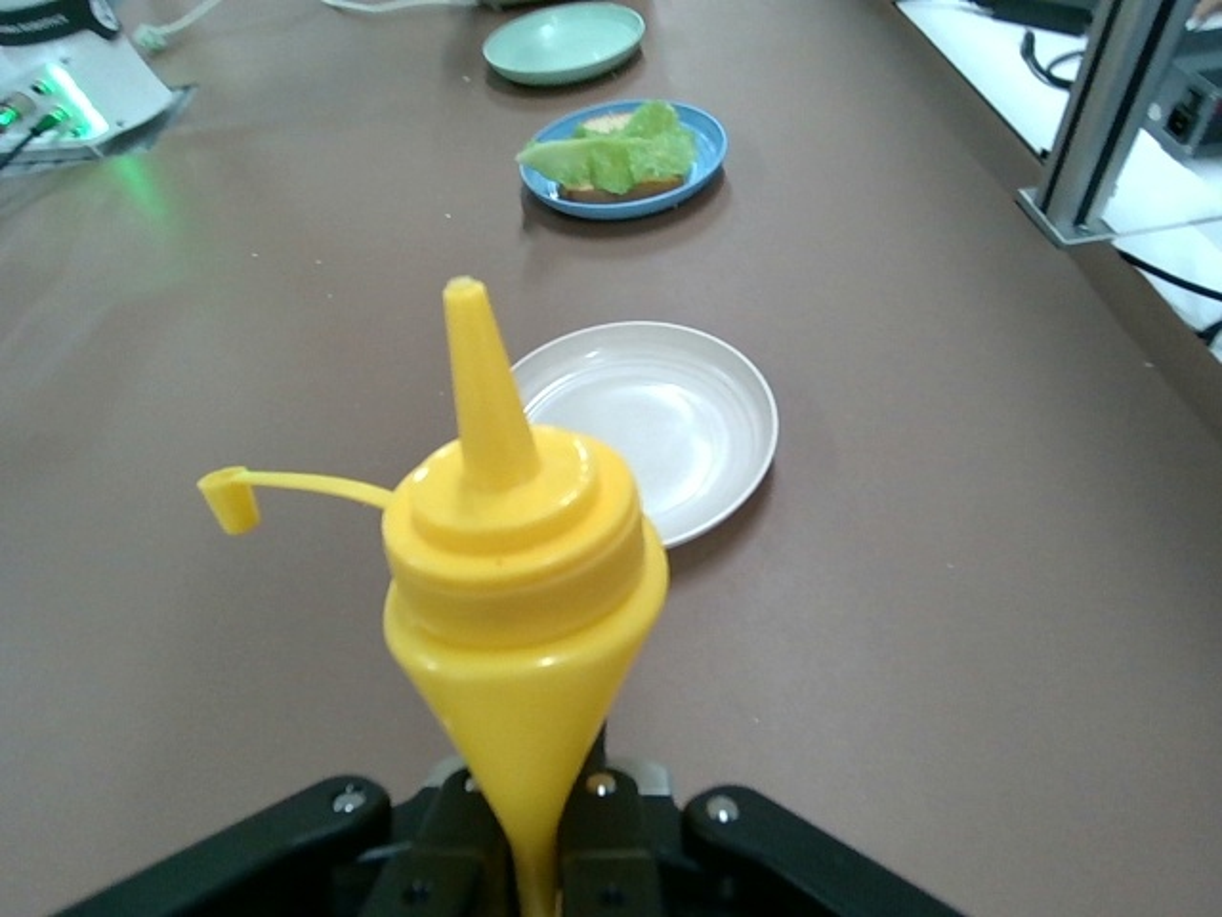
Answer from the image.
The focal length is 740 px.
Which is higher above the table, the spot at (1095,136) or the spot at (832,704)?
the spot at (1095,136)

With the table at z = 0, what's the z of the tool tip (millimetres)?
approx. 212 millimetres

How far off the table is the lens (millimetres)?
approx. 373 millimetres

